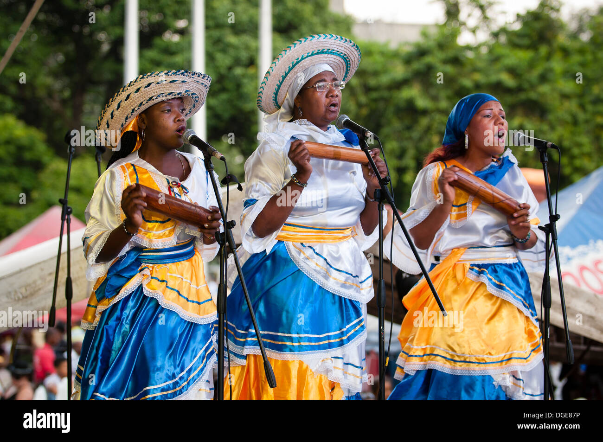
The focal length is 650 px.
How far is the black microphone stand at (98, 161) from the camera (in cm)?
403.5
